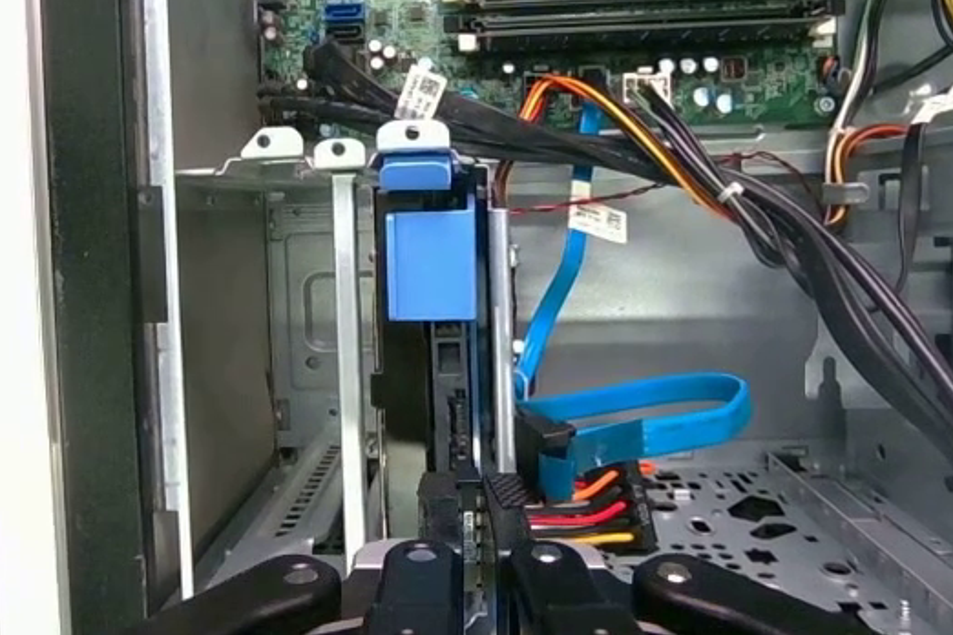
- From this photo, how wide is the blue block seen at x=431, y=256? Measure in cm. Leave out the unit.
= 2.1
